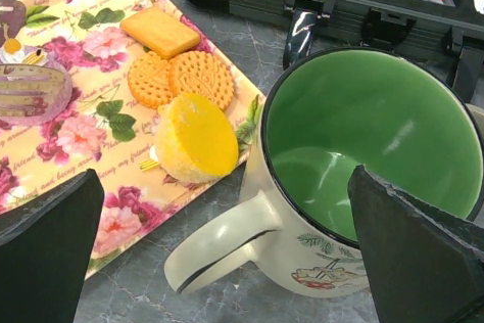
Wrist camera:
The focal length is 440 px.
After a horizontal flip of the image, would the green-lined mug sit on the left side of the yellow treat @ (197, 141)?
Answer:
yes
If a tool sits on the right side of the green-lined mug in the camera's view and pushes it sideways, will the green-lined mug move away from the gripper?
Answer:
no
